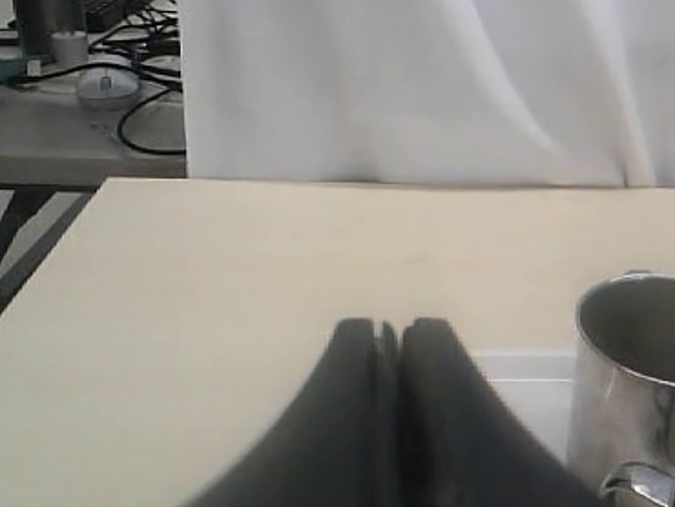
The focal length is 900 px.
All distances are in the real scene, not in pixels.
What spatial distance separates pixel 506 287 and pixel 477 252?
0.160ft

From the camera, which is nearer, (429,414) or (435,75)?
(429,414)

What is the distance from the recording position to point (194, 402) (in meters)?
0.48

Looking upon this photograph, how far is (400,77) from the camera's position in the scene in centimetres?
65.7

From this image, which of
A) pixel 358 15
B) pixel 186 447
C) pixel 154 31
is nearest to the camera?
pixel 186 447

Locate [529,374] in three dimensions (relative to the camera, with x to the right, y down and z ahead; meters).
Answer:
(0.104, 0.065, 0.483)

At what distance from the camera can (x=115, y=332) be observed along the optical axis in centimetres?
53.6

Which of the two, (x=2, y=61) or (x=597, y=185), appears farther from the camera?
(x=2, y=61)

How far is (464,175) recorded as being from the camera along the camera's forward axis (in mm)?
698

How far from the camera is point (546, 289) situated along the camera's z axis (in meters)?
0.57

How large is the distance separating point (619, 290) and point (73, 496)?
26.4cm

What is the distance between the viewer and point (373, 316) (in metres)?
0.55

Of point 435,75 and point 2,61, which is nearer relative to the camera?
point 435,75

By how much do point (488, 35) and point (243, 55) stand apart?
18.0cm

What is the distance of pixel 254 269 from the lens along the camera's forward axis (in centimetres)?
59.9

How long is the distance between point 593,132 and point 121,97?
48.2cm

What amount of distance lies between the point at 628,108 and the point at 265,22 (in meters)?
0.28

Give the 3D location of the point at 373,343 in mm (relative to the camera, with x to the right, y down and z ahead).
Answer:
(4, 11, 107)

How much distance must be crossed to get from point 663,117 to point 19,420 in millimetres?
483

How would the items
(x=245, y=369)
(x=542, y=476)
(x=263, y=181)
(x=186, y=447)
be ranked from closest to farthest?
(x=542, y=476) < (x=186, y=447) < (x=245, y=369) < (x=263, y=181)

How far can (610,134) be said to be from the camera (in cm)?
67.0

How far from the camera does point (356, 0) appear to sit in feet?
2.06

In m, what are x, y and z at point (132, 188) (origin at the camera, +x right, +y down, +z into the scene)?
(-0.160, -0.051, 0.716)
